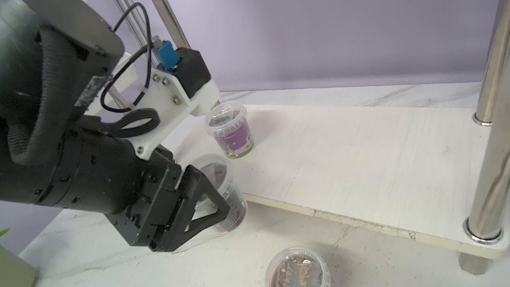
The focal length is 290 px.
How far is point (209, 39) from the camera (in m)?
0.754
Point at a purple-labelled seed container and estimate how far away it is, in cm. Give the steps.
Location: (226, 119)
Edges: (223, 103), (235, 158)
Apparent span = sqrt((235 - 223)^2 + (158 - 103)^2) = 56 px
True span ≈ 8.7 cm
Depth = focal length * true span / apparent span = 290 * 8.7 / 56 = 45.1 cm
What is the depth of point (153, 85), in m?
0.230
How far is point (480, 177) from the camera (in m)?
0.236
